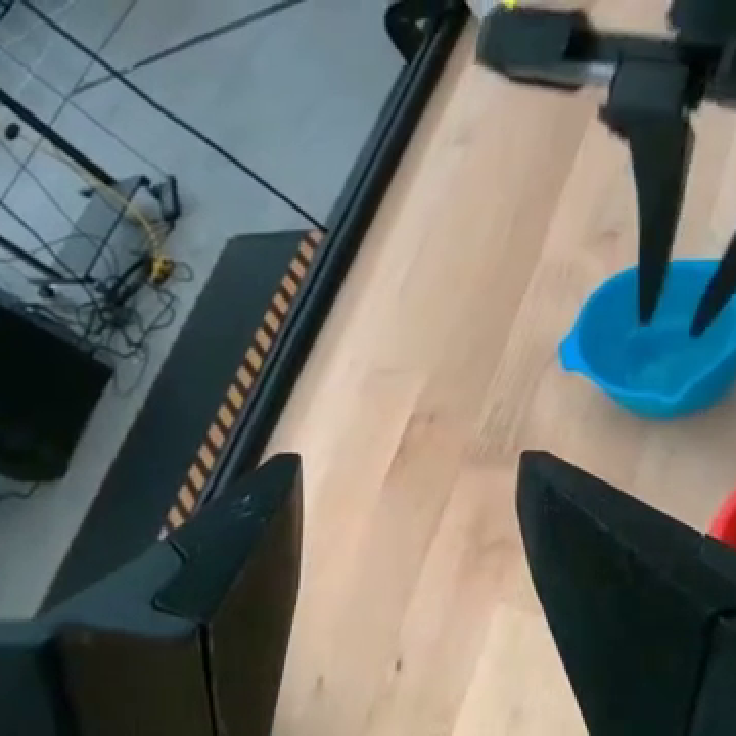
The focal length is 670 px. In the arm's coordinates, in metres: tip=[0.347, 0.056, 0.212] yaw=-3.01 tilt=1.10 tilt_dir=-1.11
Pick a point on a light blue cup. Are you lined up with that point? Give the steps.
Light blue cup: at (653, 369)
Spot straight below the gripper: (691, 714)
Offset right in the image ~ 0.030 m (measured in the arm's xy plane; from this camera angle, the point appears left of the landing spot)
Offset up in the image ~ 0.153 m
Image right, in the arm's axes = (cos(yaw), sin(yaw)) = (cos(-3.01), sin(-3.01)) = (-0.991, -0.131)
Image up, in the arm's axes = (-sin(yaw), cos(yaw)) = (0.131, -0.991)
Move = offset right * image right + offset up * image up = 0.030 * (-0.991, -0.131) + 0.153 * (0.131, -0.991) = (-0.010, -0.156) m
Goal = tip + move = (0.347, 0.056) + (-0.010, -0.156) = (0.337, -0.100) m
Distance to move = sqrt((-0.010)**2 + (-0.156)**2) = 0.156 m
Lined up (within 0.02 m)? 0.156 >= 0.02, so no
